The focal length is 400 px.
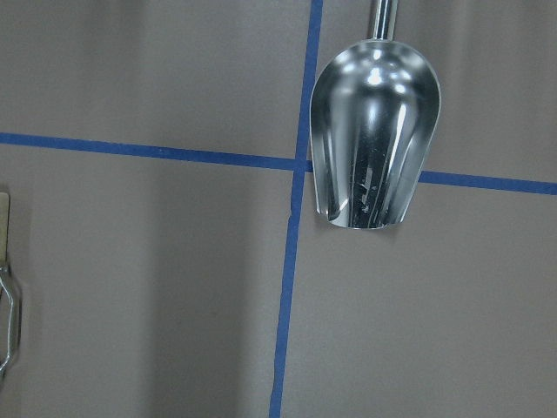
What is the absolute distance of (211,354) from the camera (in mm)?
360

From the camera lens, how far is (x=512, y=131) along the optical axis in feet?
1.090

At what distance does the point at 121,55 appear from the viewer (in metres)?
0.352

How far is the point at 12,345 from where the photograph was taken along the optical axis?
36.9 cm

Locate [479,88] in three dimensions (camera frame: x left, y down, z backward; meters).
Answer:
(-0.165, -0.098, -0.332)

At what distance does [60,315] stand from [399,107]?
344 millimetres

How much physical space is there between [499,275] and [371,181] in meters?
0.141

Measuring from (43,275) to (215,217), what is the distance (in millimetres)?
169

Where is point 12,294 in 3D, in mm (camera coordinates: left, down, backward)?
(242, 79, -363)

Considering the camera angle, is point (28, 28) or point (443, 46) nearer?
point (443, 46)

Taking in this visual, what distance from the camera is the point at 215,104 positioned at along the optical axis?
0.348 m

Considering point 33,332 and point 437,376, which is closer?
point 437,376

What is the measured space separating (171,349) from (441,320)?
0.782 feet

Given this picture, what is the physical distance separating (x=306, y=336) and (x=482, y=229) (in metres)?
0.175

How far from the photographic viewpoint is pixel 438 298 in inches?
13.53

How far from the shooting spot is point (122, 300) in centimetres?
36.3

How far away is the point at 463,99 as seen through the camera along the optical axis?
0.333 meters

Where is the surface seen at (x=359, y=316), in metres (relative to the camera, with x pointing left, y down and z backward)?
(-0.069, 0.094, -0.349)

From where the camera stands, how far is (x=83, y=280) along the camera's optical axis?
0.365 m

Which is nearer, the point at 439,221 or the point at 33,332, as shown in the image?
the point at 439,221

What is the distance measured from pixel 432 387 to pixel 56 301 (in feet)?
1.128
